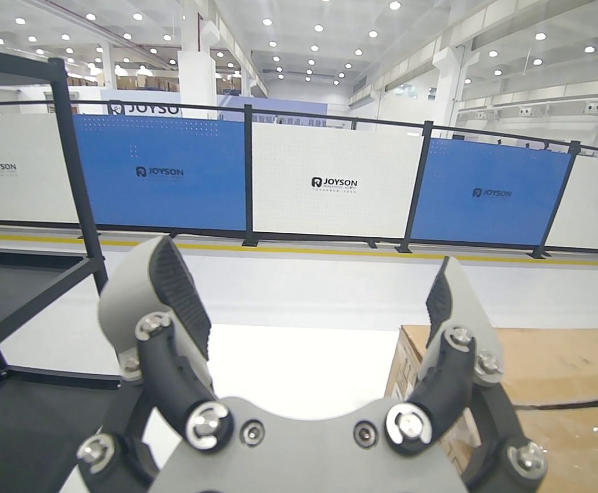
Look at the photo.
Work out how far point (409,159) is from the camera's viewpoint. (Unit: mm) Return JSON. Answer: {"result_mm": 2226}
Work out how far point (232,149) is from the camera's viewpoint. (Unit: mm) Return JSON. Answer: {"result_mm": 2183}
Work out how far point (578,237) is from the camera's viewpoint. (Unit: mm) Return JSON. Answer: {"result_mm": 2432}
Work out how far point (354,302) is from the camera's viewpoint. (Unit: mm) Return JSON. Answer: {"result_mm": 1758}
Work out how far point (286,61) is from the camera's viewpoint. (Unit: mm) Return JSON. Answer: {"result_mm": 5855}
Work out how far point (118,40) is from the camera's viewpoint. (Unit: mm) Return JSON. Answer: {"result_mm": 4762}
